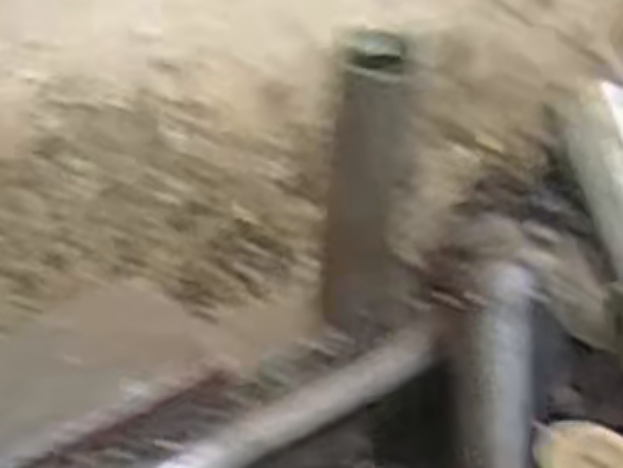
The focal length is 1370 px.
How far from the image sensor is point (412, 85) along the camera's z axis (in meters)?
2.391

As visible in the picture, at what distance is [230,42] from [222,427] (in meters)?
1.706

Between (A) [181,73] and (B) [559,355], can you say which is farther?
(A) [181,73]

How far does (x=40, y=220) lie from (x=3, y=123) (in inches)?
14.51

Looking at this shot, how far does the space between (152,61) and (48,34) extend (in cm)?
19.0

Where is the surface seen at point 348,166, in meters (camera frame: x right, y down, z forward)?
(0.019, -0.035, 0.713)

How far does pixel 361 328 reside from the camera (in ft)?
2.572

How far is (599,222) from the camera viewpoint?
0.750 m

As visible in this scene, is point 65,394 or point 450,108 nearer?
point 65,394

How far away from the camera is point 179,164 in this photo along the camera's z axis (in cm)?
190.7

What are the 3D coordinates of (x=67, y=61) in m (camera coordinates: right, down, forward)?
(-0.384, -0.271, 2.179)

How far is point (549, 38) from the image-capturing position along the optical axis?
7.601 ft

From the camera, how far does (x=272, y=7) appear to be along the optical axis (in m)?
2.433

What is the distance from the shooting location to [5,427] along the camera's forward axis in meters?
0.696

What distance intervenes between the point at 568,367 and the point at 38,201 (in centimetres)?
122.4

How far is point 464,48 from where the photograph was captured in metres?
2.358

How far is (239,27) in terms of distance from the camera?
237.8 centimetres

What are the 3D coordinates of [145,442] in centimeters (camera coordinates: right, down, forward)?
(-8.6, 10.7, 70.5)

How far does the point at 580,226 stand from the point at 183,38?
1.678 metres

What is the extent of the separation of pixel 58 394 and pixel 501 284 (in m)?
0.243

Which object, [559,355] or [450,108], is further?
[450,108]

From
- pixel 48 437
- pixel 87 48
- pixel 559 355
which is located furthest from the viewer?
pixel 87 48

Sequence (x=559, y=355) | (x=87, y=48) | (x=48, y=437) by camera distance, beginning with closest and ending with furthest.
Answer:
(x=48, y=437), (x=559, y=355), (x=87, y=48)
